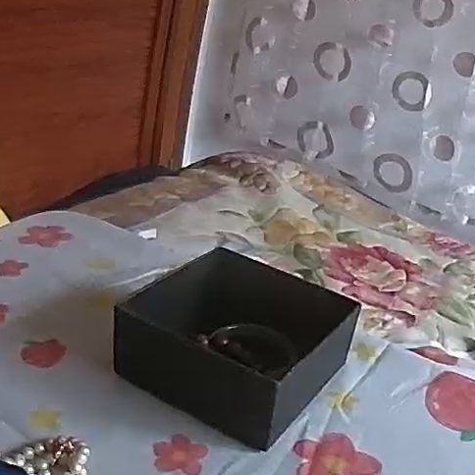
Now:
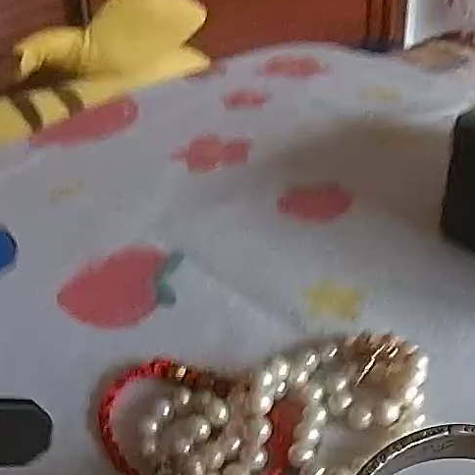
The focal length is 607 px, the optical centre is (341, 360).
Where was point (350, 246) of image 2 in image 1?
[60, 384]
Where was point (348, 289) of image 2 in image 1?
[55, 411]
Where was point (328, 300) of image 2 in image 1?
[41, 418]
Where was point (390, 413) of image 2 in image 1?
out of view
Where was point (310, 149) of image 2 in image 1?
[45, 312]
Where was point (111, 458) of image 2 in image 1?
out of view
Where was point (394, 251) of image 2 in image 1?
[85, 386]
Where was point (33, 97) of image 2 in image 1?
out of view
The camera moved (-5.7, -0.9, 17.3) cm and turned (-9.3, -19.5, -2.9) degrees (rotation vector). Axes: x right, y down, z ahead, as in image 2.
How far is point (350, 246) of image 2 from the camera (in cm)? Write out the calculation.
Match in image 1: (60, 384)
Lens distortion: too large to triangulate
Depth ≈ 25.3 cm
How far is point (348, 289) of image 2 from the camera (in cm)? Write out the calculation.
Match in image 1: (55, 411)
Lens distortion: too large to triangulate
Depth ≈ 23.2 cm
